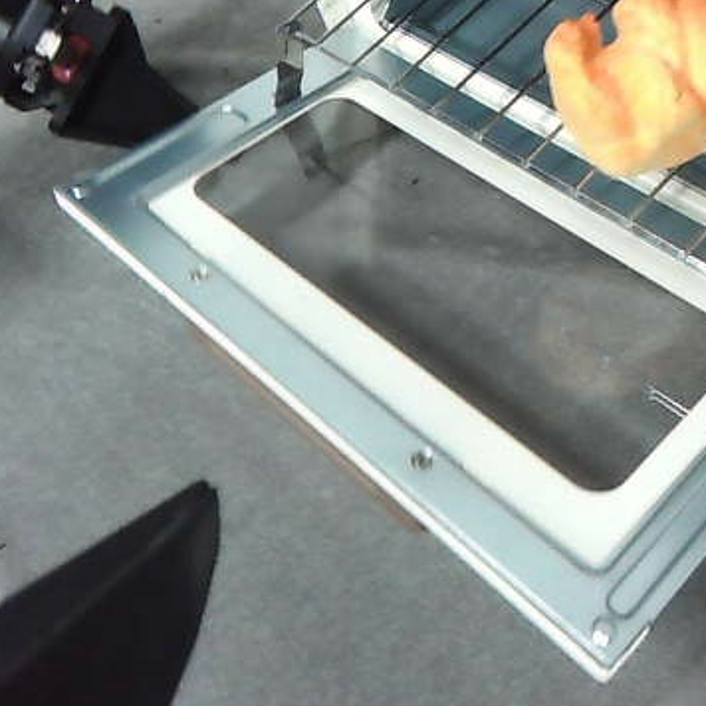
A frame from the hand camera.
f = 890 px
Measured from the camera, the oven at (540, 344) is 38.6 cm away.
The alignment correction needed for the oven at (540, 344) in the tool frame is 3.2 cm to the right and 8.8 cm down.
